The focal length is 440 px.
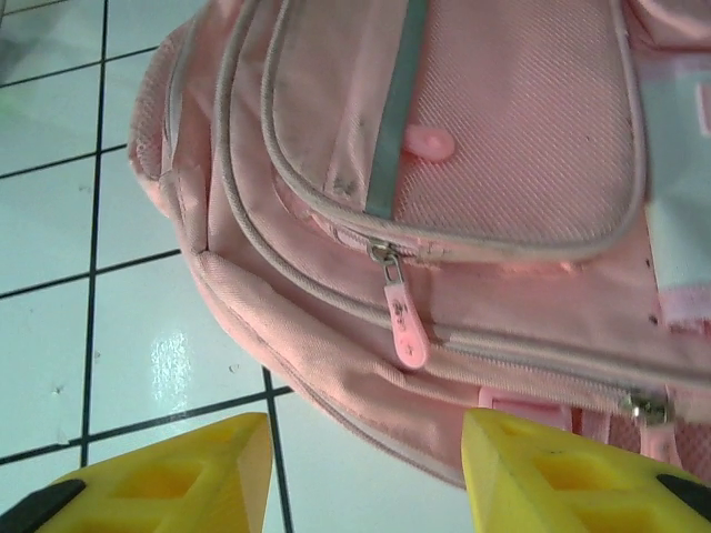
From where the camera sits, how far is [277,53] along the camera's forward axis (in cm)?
17.8

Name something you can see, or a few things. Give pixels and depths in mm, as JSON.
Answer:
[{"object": "backpack", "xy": [478, 143], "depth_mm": 170}]

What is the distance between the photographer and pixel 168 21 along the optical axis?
36.9 centimetres

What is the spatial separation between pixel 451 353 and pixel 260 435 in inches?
3.55

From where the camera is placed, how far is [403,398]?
16.5 centimetres

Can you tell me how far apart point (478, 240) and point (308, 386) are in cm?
9.0

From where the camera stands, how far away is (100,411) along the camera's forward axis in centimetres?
23.2

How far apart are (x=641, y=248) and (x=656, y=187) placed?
0.025m

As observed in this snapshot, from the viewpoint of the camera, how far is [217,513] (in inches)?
2.43

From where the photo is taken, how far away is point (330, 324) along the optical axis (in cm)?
17.0

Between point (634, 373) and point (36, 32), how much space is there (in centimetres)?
50.7

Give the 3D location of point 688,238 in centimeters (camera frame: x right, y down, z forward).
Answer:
(11.7, -1.2, 15.2)

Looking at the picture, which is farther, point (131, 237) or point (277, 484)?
point (131, 237)

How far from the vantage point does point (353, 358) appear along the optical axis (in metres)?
0.165

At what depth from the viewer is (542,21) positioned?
0.199m

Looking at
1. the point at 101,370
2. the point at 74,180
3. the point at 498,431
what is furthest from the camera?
the point at 74,180

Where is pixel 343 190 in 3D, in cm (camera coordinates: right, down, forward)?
(-0.4, -2.9, 15.5)

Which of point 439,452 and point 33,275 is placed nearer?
point 439,452
